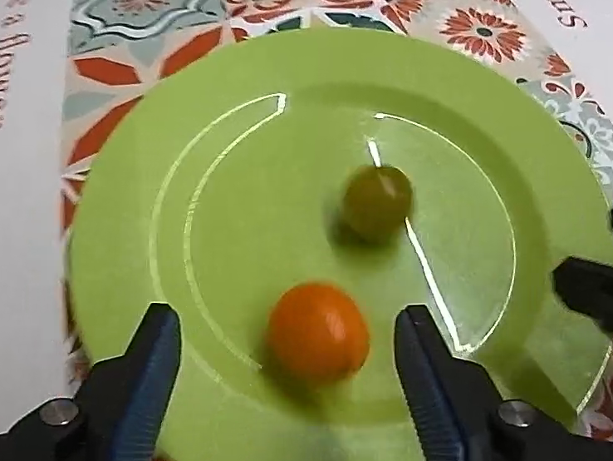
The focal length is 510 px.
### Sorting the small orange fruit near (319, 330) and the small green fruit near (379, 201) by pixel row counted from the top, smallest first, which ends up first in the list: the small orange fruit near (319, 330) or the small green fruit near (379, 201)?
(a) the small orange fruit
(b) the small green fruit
b

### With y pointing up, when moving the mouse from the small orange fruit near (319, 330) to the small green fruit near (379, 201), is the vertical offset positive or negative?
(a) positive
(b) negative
a

